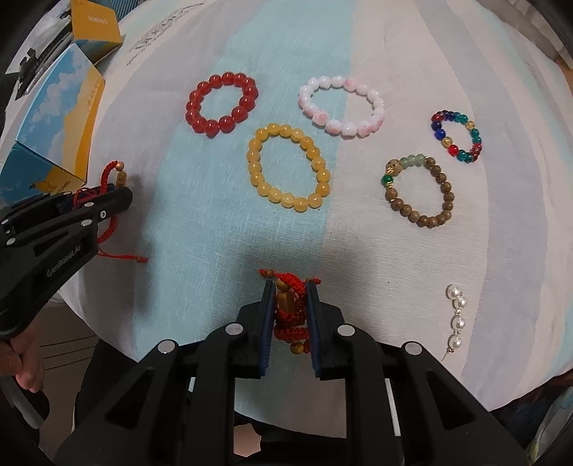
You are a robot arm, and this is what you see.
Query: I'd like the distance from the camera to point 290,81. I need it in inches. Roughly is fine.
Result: 7
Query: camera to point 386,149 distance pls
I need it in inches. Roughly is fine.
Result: 6
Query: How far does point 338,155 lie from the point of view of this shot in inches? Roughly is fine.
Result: 6
